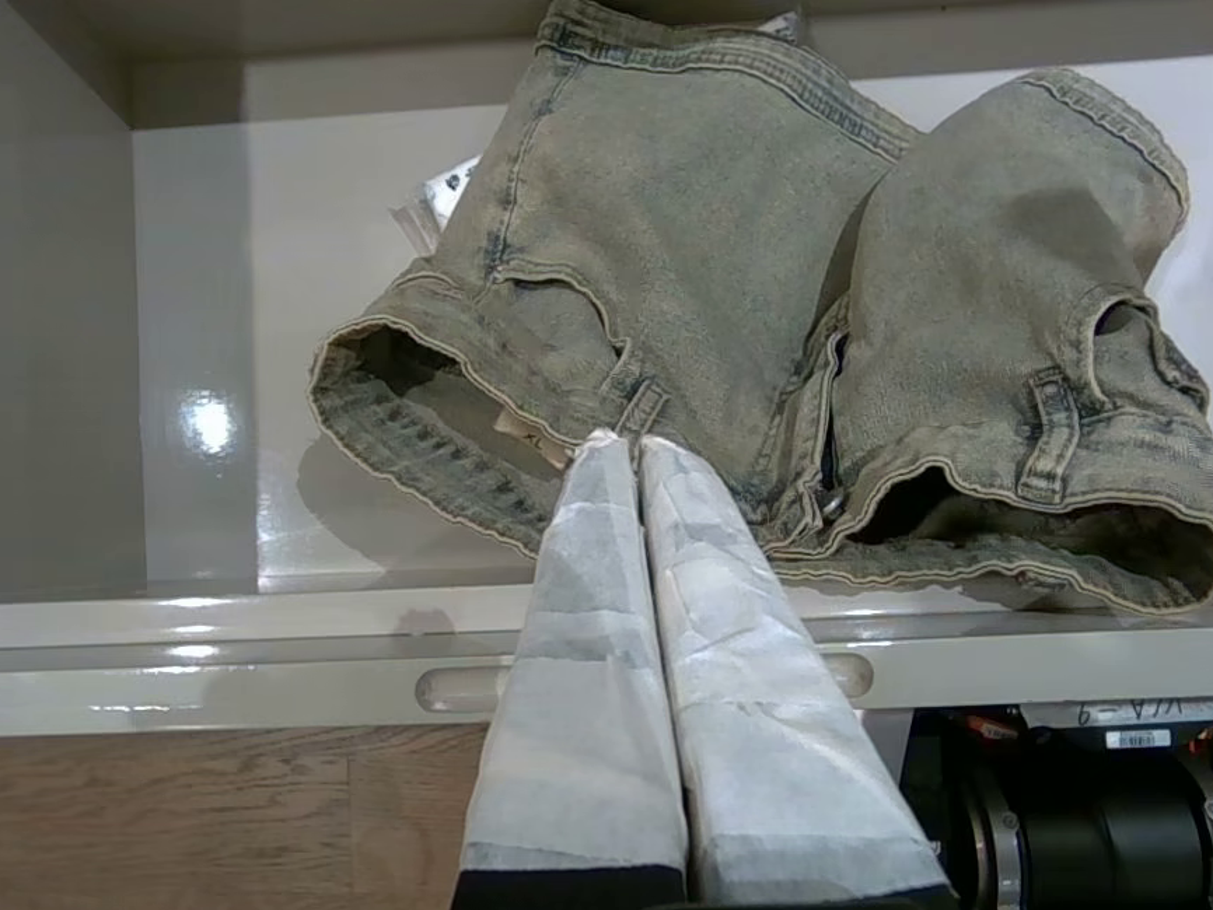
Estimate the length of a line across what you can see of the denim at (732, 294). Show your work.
Actual span ≈ 25.7 cm
Edges: (412, 263), (1166, 336)
Span in pixels = √((1166 - 412)² + (336 - 263)²) = 758 px
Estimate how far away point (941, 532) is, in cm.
30.9
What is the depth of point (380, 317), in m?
0.283
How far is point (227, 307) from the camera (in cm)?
43.6
